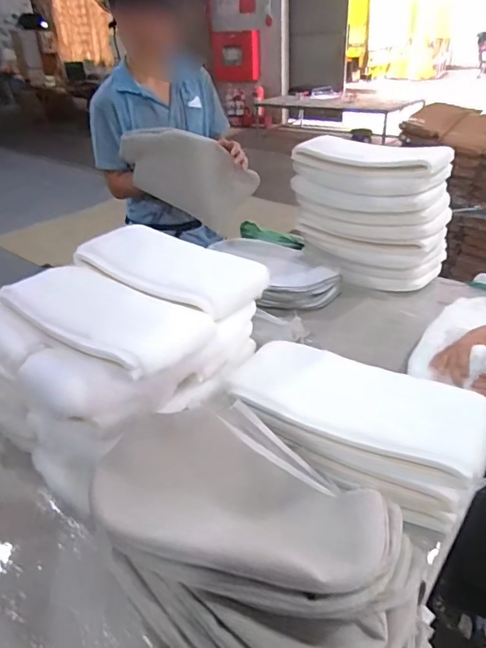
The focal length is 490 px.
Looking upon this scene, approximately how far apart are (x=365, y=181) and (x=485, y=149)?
1.16 meters

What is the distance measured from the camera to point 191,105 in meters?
1.60

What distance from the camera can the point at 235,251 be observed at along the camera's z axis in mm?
1746

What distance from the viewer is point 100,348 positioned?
816mm

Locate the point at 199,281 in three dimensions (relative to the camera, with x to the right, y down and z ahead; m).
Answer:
(-0.088, -0.087, 0.988)

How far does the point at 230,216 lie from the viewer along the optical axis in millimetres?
1694

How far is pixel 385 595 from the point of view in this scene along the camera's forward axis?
0.58 metres

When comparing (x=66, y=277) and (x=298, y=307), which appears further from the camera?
(x=298, y=307)

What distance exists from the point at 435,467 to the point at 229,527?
1.124 ft

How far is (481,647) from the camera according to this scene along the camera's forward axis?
1260 millimetres

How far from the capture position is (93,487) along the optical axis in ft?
2.31

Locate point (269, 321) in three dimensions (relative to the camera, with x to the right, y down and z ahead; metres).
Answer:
(0.073, -0.006, 1.324)

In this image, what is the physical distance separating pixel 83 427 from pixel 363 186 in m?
1.07

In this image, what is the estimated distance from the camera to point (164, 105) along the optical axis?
5.037ft

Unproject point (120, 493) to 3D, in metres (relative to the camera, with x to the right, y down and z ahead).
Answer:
(-0.176, 0.245, 0.699)

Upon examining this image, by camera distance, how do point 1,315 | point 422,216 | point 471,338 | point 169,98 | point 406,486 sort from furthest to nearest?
point 169,98, point 422,216, point 471,338, point 1,315, point 406,486

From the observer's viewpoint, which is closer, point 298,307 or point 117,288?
point 117,288

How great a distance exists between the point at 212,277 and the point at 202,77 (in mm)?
965

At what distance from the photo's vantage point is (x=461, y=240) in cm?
253.0

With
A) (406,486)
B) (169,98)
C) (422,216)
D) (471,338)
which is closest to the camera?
(406,486)

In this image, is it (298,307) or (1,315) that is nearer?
(1,315)

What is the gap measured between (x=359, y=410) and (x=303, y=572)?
13.63 inches

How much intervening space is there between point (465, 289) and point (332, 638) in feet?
4.27
